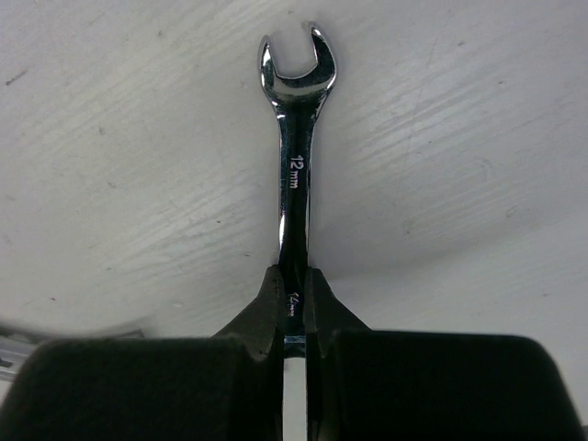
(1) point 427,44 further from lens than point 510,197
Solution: No.
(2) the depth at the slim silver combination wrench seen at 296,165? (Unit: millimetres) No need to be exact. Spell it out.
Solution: One hundred twenty-five millimetres.
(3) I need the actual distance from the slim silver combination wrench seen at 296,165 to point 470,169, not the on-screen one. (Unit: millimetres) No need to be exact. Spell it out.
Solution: Sixty-two millimetres.
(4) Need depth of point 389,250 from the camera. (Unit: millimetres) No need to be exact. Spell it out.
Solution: One hundred forty-three millimetres.
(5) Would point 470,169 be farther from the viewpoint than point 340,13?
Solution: Yes.
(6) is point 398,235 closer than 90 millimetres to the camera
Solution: No.
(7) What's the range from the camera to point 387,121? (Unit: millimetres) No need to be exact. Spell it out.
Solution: One hundred twenty millimetres.
